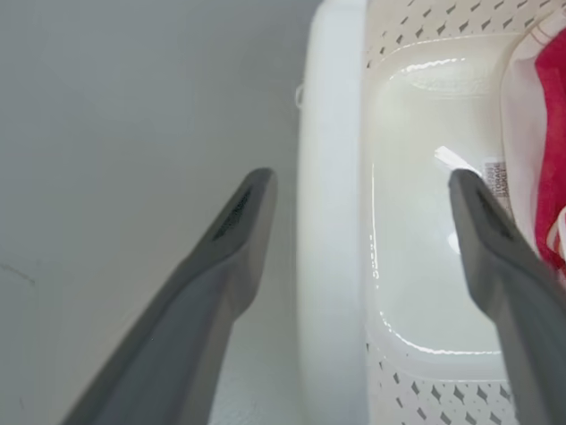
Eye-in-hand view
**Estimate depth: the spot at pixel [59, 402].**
Depth: 0.26 metres.

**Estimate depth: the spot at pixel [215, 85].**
Depth: 0.23 metres.

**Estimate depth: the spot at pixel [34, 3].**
Depth: 0.24 metres.

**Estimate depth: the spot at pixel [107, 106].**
Depth: 0.24 metres.

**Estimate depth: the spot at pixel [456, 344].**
Depth: 0.23 metres.

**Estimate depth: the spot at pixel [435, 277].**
Depth: 0.22 metres.

